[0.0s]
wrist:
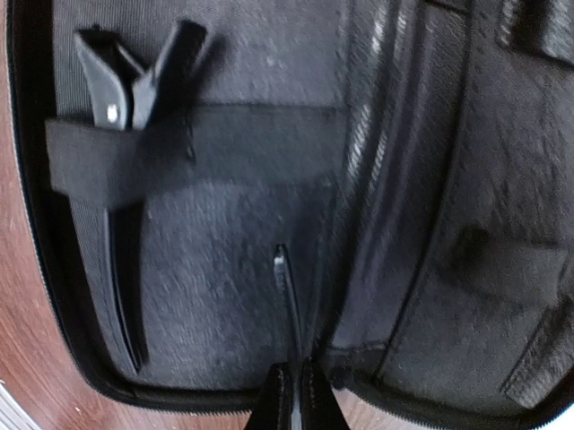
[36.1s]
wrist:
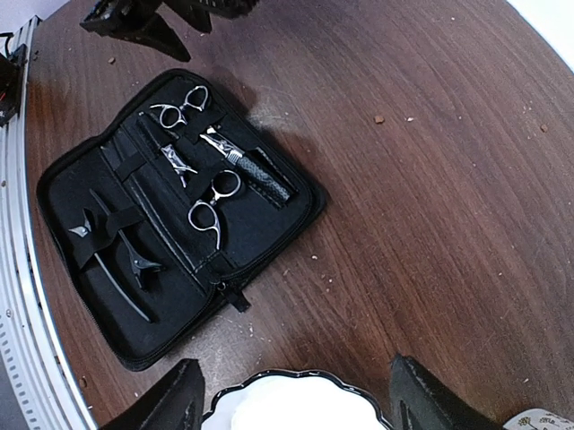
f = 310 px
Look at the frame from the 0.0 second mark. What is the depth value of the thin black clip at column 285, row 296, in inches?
3.6 inches

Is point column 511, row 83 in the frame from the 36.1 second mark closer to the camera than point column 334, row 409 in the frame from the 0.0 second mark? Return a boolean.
false

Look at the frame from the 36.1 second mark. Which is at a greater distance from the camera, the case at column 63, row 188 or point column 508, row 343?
the case at column 63, row 188

